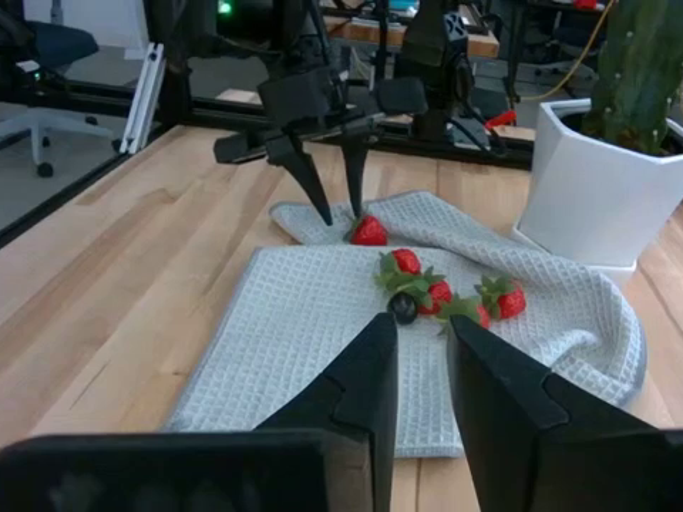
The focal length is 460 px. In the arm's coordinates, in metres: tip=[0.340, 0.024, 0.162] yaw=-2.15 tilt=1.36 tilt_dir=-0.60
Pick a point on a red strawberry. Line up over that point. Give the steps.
Red strawberry: at (500, 292)
Going straight down, the gripper lands: below the image
Offset right in the image ~ 0.093 m
Offset up in the image ~ 0.215 m
Image right, in the arm's axes = (cos(yaw), sin(yaw)) = (cos(-2.15), sin(-2.15)) = (-0.547, -0.837)
Image up, in the arm's axes = (-sin(yaw), cos(yaw)) = (0.837, -0.547)
Move = offset right * image right + offset up * image up = 0.093 * (-0.547, -0.837) + 0.215 * (0.837, -0.547) = (0.129, -0.195) m
Goal = tip + move = (0.340, 0.024) + (0.129, -0.195) = (0.469, -0.171) m
Distance to move = sqrt(0.129**2 + (-0.195)**2) = 0.234 m
Lined up to begin with (within 0.02 m)? 0.234 >= 0.02, so no
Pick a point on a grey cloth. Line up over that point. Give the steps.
Grey cloth: at (308, 299)
Going straight down, the gripper lands: below the image
Offset right in the image ~ -0.060 m
Offset up in the image ~ 0.212 m
Image right, in the arm's axes = (cos(yaw), sin(yaw)) = (cos(-2.15), sin(-2.15)) = (-0.547, -0.837)
Image up, in the arm's axes = (-sin(yaw), cos(yaw)) = (0.837, -0.547)
Move = offset right * image right + offset up * image up = -0.060 * (-0.547, -0.837) + 0.212 * (0.837, -0.547) = (0.210, -0.066) m
Goal = tip + move = (0.340, 0.024) + (0.210, -0.066) = (0.550, -0.042) m
Distance to move = sqrt(0.210**2 + (-0.066)**2) = 0.220 m
Lined up to begin with (within 0.02 m)? 0.220 >= 0.02, so no
